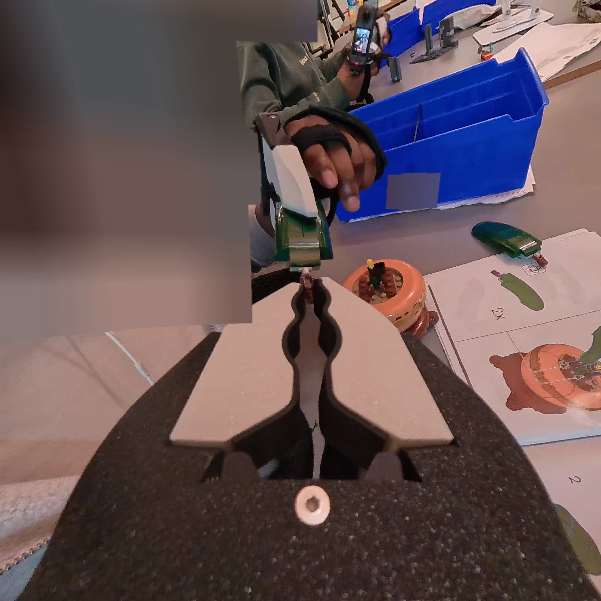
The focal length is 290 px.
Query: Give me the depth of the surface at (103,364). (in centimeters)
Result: 22.1 cm
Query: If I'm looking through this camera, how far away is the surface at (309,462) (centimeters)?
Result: 24.9 cm
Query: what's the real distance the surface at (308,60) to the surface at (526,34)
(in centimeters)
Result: 61.1 cm
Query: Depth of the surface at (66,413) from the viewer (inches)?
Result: 7.6 in
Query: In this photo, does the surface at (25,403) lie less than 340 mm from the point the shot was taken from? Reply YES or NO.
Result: YES
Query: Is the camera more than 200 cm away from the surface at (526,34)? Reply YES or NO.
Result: NO
